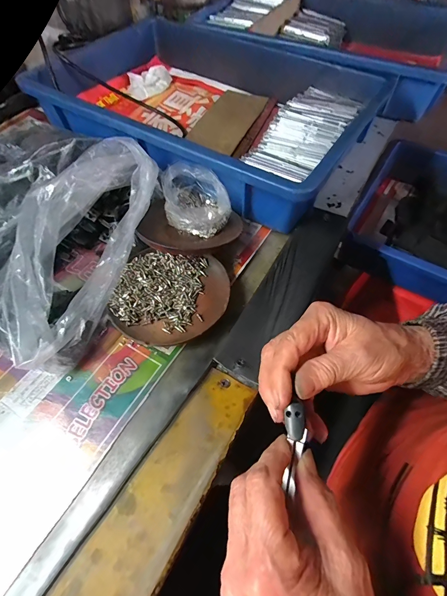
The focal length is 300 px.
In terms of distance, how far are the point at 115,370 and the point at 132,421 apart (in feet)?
0.159

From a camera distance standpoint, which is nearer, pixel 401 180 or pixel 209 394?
pixel 209 394

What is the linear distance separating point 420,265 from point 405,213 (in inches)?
6.54

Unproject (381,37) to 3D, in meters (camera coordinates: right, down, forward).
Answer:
(0.338, -0.559, 0.654)

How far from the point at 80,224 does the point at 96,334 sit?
0.452 ft

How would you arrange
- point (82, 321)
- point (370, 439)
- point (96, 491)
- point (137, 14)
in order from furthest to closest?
point (137, 14)
point (370, 439)
point (82, 321)
point (96, 491)

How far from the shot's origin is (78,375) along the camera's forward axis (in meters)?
0.266

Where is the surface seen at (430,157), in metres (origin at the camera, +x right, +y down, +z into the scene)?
(0.374, -0.254, 0.551)

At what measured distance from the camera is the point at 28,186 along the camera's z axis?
36.0 centimetres

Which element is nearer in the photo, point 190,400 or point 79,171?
point 190,400

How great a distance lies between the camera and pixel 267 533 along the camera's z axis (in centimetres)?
14.8

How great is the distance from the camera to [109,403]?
0.826 feet

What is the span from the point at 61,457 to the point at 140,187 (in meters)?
0.262

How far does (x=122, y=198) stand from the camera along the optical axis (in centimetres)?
34.9

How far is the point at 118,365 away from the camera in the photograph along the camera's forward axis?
0.271 metres

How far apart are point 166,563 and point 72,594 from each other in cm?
5.9

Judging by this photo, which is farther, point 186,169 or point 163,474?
point 186,169

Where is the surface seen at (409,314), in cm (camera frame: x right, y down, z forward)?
(29.7, 2.7, 48.6)

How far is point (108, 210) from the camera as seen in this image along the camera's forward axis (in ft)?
1.148

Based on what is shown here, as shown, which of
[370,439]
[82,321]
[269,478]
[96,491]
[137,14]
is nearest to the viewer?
[269,478]

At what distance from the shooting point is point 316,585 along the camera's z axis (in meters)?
0.141

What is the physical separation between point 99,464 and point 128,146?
30.4cm

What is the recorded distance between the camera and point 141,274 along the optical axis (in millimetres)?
301
